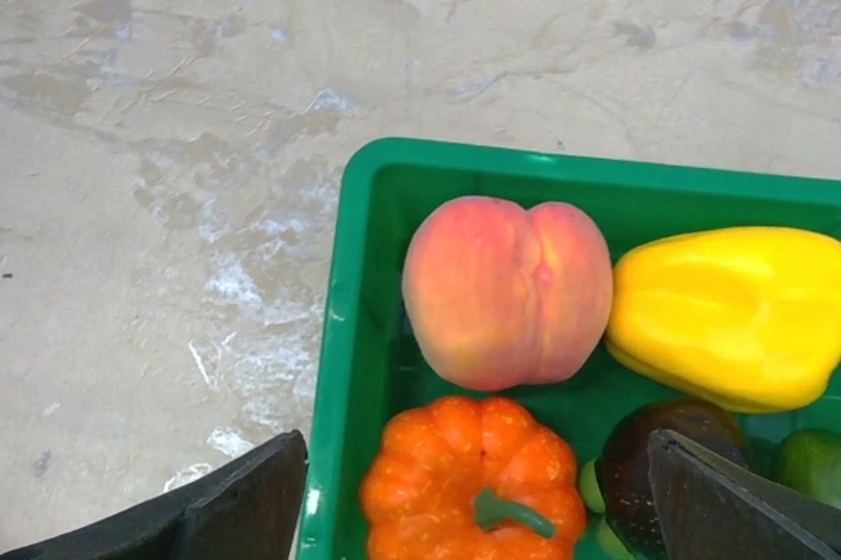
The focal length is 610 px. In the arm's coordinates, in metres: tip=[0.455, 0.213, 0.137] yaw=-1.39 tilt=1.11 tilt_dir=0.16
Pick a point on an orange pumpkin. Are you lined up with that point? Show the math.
Orange pumpkin: pixel (468, 489)
Going straight down, the gripper lands at: (470, 472)
Error right in the picture ≈ 0.000 m
Error up in the picture ≈ -0.006 m
Picture right, in the arm's axes = (cos(yaw), sin(yaw)) = (cos(-1.39), sin(-1.39)) = (0.180, -0.984)
Picture up, in the arm's axes = (-sin(yaw), cos(yaw)) = (0.984, 0.180)
Move = error right * picture right + error up * picture up = 0.000 * (0.180, -0.984) + (-0.006) * (0.984, 0.180) = (-0.006, -0.001) m
New position = tip + move = (0.455, 0.213) + (-0.006, -0.001) = (0.449, 0.212) m
Distance to move = sqrt((-0.006)^2 + (-0.001)^2) = 0.006 m
Lined up (within 0.02 m)? 0.006 < 0.02, so yes
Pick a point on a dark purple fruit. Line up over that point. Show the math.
Dark purple fruit: pixel (694, 417)
Going straight down, the gripper lands at: (470, 472)
Error right in the picture ≈ 0.080 m
Error up in the picture ≈ 0.019 m
Picture right, in the arm's axes = (cos(yaw), sin(yaw)) = (cos(-1.39), sin(-1.39)) = (0.180, -0.984)
Picture up, in the arm's axes = (-sin(yaw), cos(yaw)) = (0.984, 0.180)
Move = error right * picture right + error up * picture up = 0.080 * (0.180, -0.984) + 0.019 * (0.984, 0.180) = (0.033, -0.075) m
New position = tip + move = (0.455, 0.213) + (0.033, -0.075) = (0.488, 0.138) m
Distance to move = sqrt(0.033^2 + (-0.075)^2) = 0.082 m
Lined up before the move (within 0.02 m)? 0.082 >= 0.02, so no
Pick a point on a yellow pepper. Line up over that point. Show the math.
Yellow pepper: pixel (739, 298)
Going straight down, the gripper lands at: (470, 472)
Error right in the picture ≈ 0.096 m
Error up in the picture ≈ 0.061 m
Picture right, in the arm's axes = (cos(yaw), sin(yaw)) = (cos(-1.39), sin(-1.39)) = (0.180, -0.984)
Picture up, in the arm's axes = (-sin(yaw), cos(yaw)) = (0.984, 0.180)
Move = error right * picture right + error up * picture up = 0.096 * (0.180, -0.984) + 0.061 * (0.984, 0.180) = (0.077, -0.083) m
New position = tip + move = (0.455, 0.213) + (0.077, -0.083) = (0.532, 0.130) m
Distance to move = sqrt(0.077^2 + (-0.083)^2) = 0.113 m
Lined up before the move (within 0.02 m)? 0.113 >= 0.02, so no
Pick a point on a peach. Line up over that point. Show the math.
Peach: pixel (510, 279)
Going straight down, the gripper lands at: (470, 472)
Error right in the picture ≈ 0.012 m
Error up in the picture ≈ 0.060 m
Picture right, in the arm's axes = (cos(yaw), sin(yaw)) = (cos(-1.39), sin(-1.39)) = (0.180, -0.984)
Picture up, in the arm's axes = (-sin(yaw), cos(yaw)) = (0.984, 0.180)
Move = error right * picture right + error up * picture up = 0.012 * (0.180, -0.984) + 0.060 * (0.984, 0.180) = (0.061, -0.001) m
New position = tip + move = (0.455, 0.213) + (0.061, -0.001) = (0.516, 0.212) m
Distance to move = sqrt(0.061^2 + (-0.001)^2) = 0.061 m
Lined up before the move (within 0.02 m)? 0.061 >= 0.02, so no
